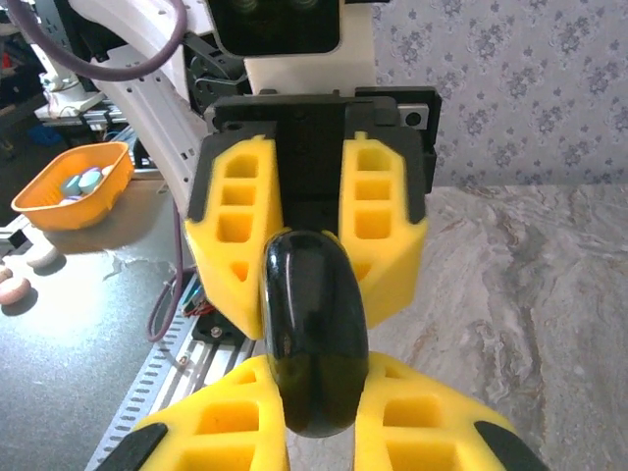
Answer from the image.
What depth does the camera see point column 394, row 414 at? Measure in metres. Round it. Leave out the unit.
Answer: 0.07
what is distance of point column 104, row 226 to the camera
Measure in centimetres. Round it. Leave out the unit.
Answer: 73
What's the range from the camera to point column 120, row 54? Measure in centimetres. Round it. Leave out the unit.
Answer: 34
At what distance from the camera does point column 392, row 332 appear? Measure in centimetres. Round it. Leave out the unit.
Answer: 47
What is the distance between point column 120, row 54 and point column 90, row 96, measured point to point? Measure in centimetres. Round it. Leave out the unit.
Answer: 108
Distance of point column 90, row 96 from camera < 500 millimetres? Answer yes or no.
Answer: no
